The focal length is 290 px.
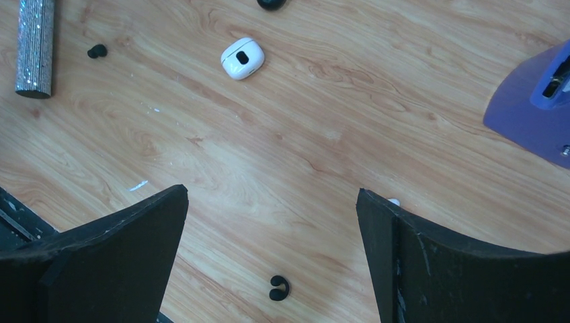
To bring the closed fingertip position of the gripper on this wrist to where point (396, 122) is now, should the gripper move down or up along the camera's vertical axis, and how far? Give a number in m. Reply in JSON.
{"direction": "up", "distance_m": 0.063}

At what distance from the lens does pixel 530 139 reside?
0.300m

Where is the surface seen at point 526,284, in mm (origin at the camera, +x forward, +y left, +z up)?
(48, -41, -21)

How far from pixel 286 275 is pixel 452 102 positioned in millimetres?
281

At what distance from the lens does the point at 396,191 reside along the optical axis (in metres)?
0.331

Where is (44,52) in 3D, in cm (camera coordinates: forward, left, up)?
(41.1, 34.3, 15.4)

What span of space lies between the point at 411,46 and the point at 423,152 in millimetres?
133

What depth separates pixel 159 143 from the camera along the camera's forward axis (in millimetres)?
388

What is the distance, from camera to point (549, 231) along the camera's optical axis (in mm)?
301

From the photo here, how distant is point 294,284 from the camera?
0.332m

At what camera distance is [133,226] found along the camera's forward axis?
0.097 metres

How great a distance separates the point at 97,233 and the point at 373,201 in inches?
3.96

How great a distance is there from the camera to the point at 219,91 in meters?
0.386

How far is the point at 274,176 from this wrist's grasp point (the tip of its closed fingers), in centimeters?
20.7

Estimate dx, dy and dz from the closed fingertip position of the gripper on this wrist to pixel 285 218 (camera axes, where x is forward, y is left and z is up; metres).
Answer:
(0.196, -0.010, -0.052)

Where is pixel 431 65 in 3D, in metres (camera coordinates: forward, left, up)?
(0.347, -0.181, 0.114)

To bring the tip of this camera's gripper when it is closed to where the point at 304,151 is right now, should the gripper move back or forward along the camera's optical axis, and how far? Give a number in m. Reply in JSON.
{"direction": "forward", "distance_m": 0.206}

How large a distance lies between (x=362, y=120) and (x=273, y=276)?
0.211 m

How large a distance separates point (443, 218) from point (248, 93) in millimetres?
278

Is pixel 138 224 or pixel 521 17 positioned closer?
pixel 138 224

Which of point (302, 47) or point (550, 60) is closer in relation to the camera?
point (550, 60)

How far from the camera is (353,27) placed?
14.57 inches

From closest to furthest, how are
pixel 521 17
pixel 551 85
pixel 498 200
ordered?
pixel 551 85 → pixel 498 200 → pixel 521 17

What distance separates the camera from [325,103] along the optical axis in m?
0.360

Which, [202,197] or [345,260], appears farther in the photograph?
[202,197]

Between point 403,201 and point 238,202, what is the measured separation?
0.194 meters

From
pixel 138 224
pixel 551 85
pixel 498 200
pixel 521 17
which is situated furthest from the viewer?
pixel 521 17
